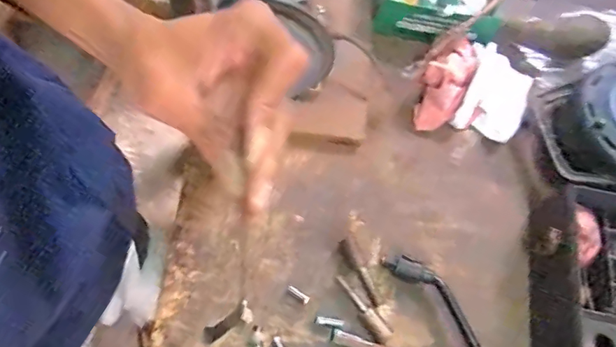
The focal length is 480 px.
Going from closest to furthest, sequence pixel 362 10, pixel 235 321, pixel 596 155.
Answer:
pixel 235 321 < pixel 596 155 < pixel 362 10

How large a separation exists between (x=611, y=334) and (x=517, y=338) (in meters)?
0.095

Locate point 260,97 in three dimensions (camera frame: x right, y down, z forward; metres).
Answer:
(-0.021, -0.033, 0.205)

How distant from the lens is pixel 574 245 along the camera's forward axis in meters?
0.507

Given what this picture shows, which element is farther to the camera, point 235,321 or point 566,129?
point 566,129

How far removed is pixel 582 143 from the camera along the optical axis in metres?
0.583

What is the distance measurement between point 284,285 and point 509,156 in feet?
1.075

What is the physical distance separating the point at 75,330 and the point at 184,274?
0.124 metres

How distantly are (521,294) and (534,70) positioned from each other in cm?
30.9

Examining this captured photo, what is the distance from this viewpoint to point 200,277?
1.683 ft

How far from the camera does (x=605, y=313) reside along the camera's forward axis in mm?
484

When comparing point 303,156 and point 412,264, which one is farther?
point 303,156

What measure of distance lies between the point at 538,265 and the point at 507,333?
0.079 meters

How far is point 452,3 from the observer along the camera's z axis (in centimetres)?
63.6

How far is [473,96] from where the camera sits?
611 mm

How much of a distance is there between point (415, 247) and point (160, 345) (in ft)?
0.976

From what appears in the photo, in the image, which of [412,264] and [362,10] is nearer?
[412,264]

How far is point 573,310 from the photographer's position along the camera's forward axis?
1.618 ft

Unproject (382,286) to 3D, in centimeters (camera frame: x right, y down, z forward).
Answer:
(8.1, 12.4, 52.8)

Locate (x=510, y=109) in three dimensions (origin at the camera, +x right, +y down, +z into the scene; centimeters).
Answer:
(25.5, -8.1, 61.8)

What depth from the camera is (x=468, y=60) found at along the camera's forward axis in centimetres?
60.5

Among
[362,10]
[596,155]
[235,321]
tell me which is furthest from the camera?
[362,10]

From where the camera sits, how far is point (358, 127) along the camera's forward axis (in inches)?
23.30
